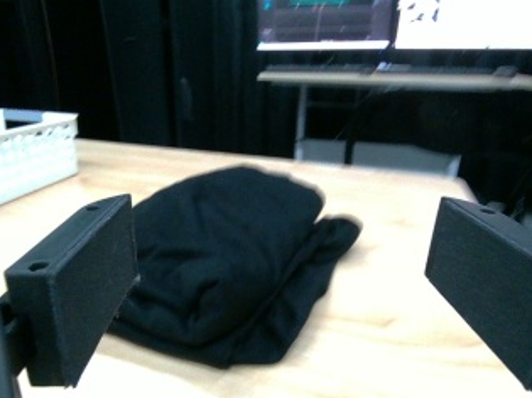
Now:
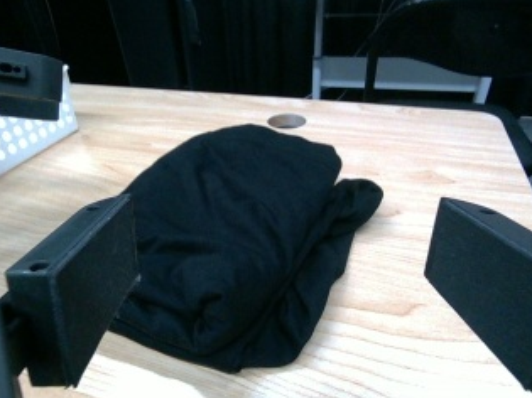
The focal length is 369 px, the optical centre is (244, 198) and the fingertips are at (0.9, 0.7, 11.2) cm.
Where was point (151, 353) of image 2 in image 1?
[145, 351]
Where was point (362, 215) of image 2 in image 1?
[343, 243]
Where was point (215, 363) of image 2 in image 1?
[206, 357]
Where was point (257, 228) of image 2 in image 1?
[249, 242]
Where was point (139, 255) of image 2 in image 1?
[138, 258]
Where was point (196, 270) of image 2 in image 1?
[193, 269]
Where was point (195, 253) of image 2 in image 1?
[191, 258]
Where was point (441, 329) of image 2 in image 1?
[418, 339]
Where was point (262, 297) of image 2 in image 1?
[253, 296]
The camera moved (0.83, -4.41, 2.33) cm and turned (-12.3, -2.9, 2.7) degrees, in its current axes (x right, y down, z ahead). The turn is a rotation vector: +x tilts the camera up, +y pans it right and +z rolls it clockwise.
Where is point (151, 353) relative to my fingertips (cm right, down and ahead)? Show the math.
Same point in image 1: (145, 351)
Lens distortion: small
Without the rotation = (145, 351) rotated by (12.3, 2.9, -2.7) degrees = (175, 267)
Parallax in y = 267 - 353 = -86 px
Pixels from centre = 267 - 198 = 69 px
Depth = (focal length * move down - pixels from centre * move ahead) / parallax = (369 * (-4.41) - 69 * 2.33) / (-86) = (-1627.29 - 160.77) / (-86) = -1788.06 / (-86) = 20.8 cm
Right of the camera = (x - centre x) * depth / focal length = (151 - 244) * 20.8 / 369 = -5.2 cm
Down from the camera = (y - centre y) * depth / focal length = (353 - 198) * 20.8 / 369 = 8.7 cm
Offset = (right, down, depth) - fingertips = (-5.2, 8.7, 20.8) - (0.9, 0.7, 11.2) = (-6.1, 8.0, 9.6) cm
Would the fingertips close on that exact spot? no
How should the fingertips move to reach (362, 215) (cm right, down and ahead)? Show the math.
Same point in image 1: (343, 243)
Lens distortion: small
Without the rotation = (343, 243) rotated by (12.3, 2.9, -2.7) degrees = (363, 158)
Parallax in y = 158 - 215 = -57 px
Pixels from centre = 158 - 198 = -40 px
Depth = (focal length * move down - pixels from centre * move ahead) / parallax = (369 * (-4.41) - (-40) * 2.33) / (-57) = (-1627.29 - (-93.2)) / (-57) = -1534.09 / (-57) = 26.9 cm
Right of the camera = (x - centre x) * depth / focal length = (362 - 244) * 26.9 / 369 = 8.6 cm
Down from the camera = (y - centre y) * depth / focal length = (215 - 198) * 26.9 / 369 = 1.2 cm
Offset = (right, down, depth) - fingertips = (8.6, 1.2, 26.9) - (0.9, 0.7, 11.2) = (7.7, 0.5, 15.7) cm
Would the fingertips close on that exact spot? no
